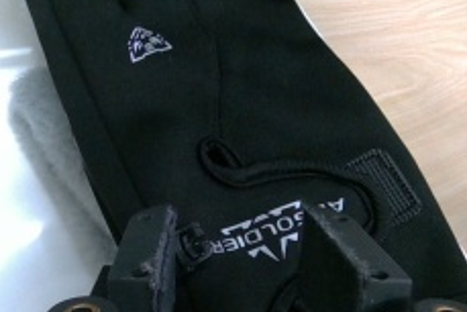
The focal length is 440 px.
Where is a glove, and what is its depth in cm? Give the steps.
Position in the image: (231, 127)
Opposite edges: (102, 210), (368, 96)
Span in the image = √((368 - 102)² + (210 - 96)²) = 289 px
Actual span ≈ 9.9 cm
Depth = focal length × actual span / span in the image = 440 × 9.9 / 289 = 15.1 cm
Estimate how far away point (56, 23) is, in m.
0.15
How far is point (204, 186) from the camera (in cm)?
13.7
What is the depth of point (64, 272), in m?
0.20
